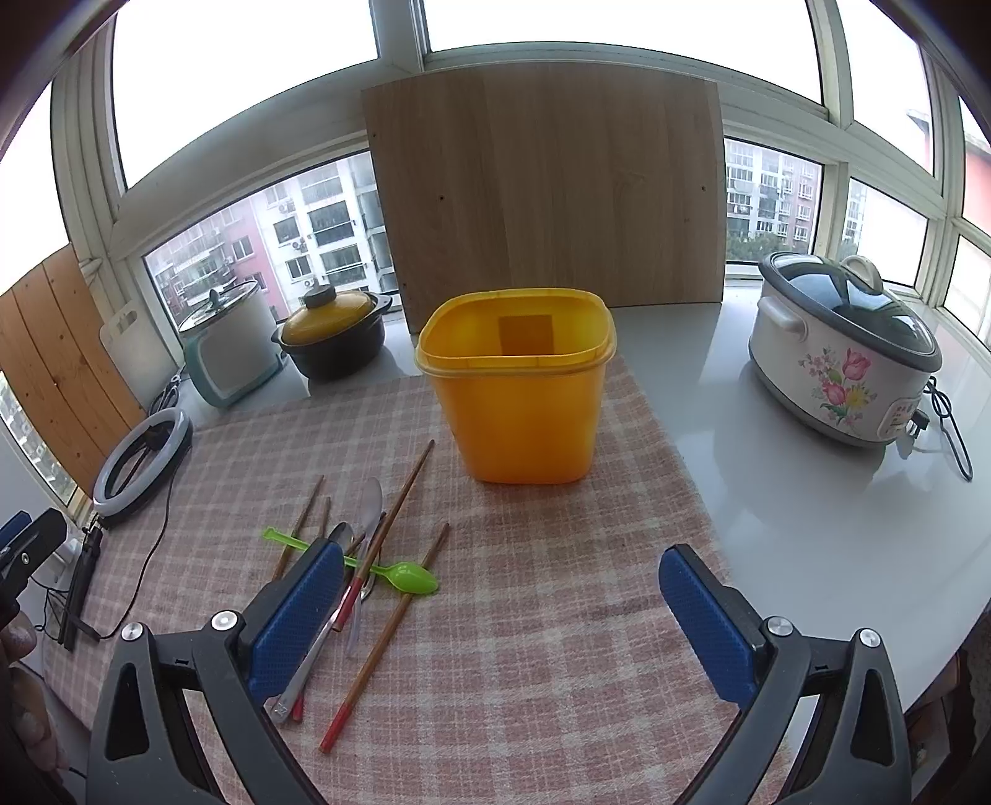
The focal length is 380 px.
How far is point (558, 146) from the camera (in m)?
0.445
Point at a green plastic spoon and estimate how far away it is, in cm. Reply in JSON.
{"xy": [407, 577], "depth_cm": 26.9}
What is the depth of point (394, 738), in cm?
18.6
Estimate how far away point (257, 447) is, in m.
0.431
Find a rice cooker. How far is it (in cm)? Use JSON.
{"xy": [232, 356], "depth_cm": 48.7}
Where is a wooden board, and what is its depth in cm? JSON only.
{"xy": [573, 174], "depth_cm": 47.2}
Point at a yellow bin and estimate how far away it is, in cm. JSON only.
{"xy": [514, 365], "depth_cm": 25.4}
